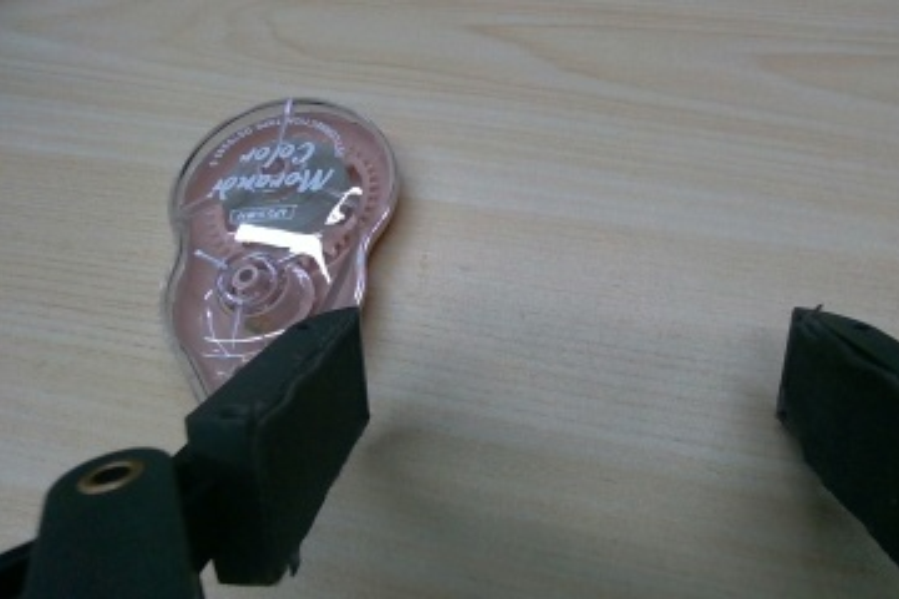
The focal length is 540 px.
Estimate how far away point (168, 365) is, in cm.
11.8
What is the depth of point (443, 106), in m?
0.15
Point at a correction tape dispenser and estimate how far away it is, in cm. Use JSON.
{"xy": [285, 185], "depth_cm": 12.0}
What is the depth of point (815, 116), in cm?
14.5
